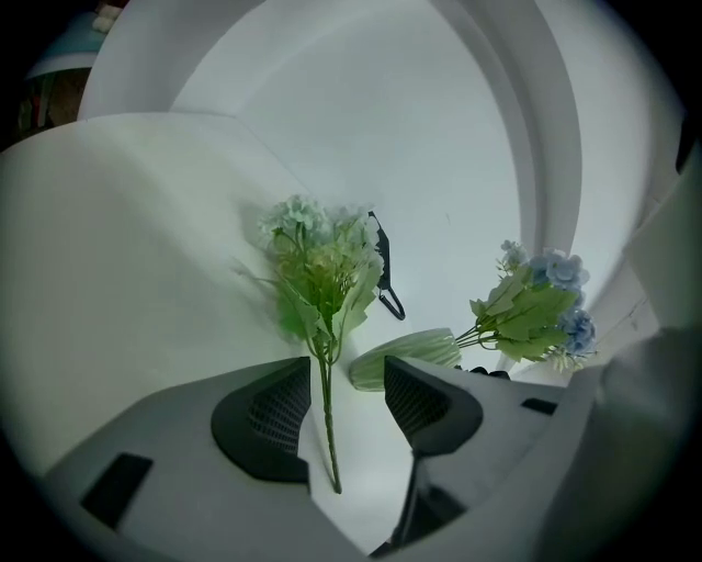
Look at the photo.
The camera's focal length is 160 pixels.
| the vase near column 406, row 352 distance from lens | 14.9 centimetres |
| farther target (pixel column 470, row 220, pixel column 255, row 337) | pixel column 470, row 220 |
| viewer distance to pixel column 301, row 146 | 31.4 centimetres |
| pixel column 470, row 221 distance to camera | 44.9 centimetres |
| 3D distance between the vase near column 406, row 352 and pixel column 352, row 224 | 13.4 centimetres |
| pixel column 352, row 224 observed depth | 15.0 centimetres |
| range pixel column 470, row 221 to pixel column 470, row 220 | 0.4 centimetres |
